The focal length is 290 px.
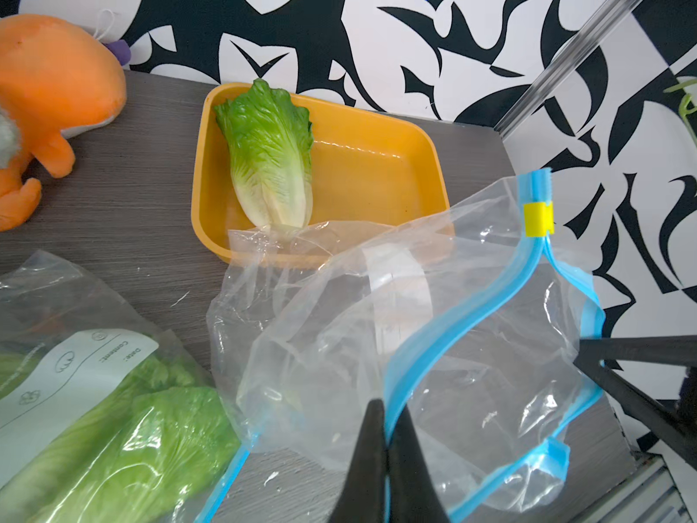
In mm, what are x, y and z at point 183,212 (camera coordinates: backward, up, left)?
(-404, 61, 210)

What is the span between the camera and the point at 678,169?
419mm

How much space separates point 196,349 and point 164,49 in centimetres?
40.0

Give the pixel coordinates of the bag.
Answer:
(326, 344)

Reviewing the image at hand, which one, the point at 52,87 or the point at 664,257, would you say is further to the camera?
the point at 664,257

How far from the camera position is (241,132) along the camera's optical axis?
35.4cm

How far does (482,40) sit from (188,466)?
2.334 feet

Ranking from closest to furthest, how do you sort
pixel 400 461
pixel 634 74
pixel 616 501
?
pixel 400 461, pixel 616 501, pixel 634 74

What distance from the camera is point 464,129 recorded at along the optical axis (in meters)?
0.65

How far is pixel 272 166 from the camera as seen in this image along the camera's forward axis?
0.35m

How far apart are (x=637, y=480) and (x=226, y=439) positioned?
0.65 m

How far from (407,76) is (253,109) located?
34.6cm

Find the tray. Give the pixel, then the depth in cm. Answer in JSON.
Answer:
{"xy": [376, 171], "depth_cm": 51.2}

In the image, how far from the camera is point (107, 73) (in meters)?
0.36

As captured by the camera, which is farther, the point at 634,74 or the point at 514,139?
the point at 514,139

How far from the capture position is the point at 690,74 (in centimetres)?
39.4

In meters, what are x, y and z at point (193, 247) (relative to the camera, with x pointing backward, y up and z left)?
(-0.393, 0.018, 0.192)

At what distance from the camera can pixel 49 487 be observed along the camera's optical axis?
221mm

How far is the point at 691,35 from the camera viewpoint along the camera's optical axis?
1.269 feet
